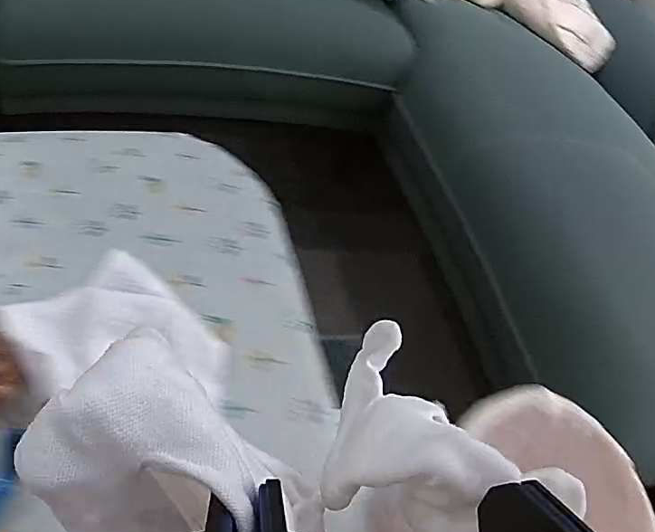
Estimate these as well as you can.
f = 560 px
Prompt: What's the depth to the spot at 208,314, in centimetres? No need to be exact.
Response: 36 cm.

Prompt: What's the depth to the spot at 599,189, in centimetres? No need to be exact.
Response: 81 cm.

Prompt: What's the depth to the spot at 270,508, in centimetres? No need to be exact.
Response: 10 cm.

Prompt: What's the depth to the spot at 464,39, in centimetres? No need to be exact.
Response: 102 cm.

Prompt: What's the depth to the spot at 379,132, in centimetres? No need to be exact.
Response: 108 cm.

